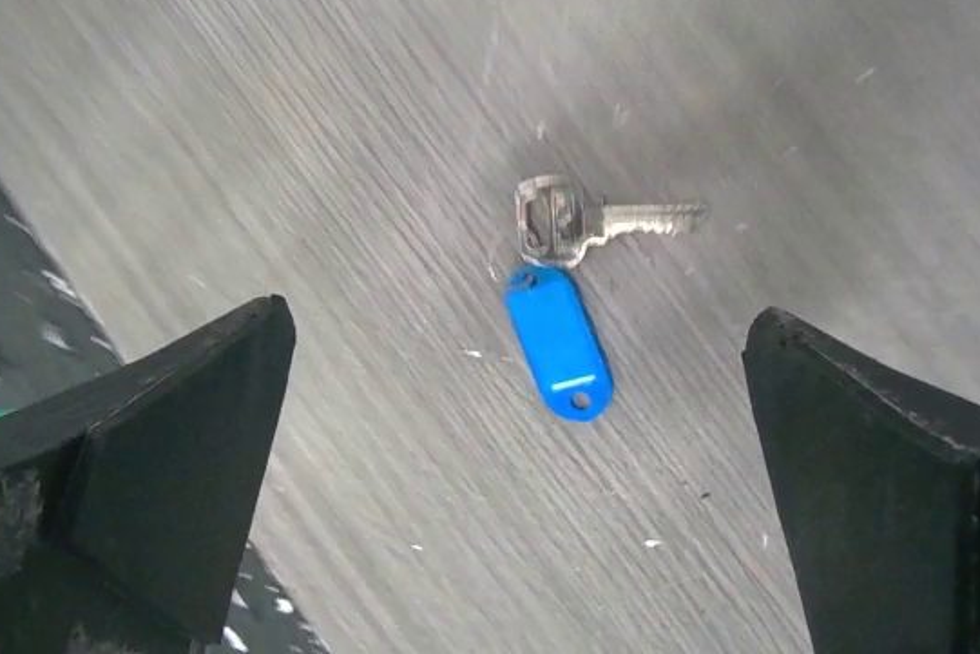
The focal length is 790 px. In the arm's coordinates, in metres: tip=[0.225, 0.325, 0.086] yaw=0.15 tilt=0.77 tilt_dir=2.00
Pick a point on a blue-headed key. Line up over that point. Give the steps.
Blue-headed key: pixel (558, 339)
Spot straight below the gripper: (589, 255)
Gap right in the image ≈ -0.008 m
Gap up in the image ≈ -0.024 m
Image right, in the arm's axes = (cos(yaw), sin(yaw)) = (cos(0.15), sin(0.15)) = (0.989, 0.149)
Image up, in the arm's axes = (-sin(yaw), cos(yaw)) = (-0.149, 0.989)
Move = gap right · image right + gap up · image up = -0.008 · (0.989, 0.149) + (-0.024) · (-0.149, 0.989) = (-0.004, -0.025) m
Target = tip + move = (0.225, 0.325) + (-0.004, -0.025) = (0.221, 0.300) m
Length of the move = √((-0.004)² + (-0.025)²) = 0.025 m
Lined up before the move (within 0.02 m)? 0.025 ≥ 0.02, so no
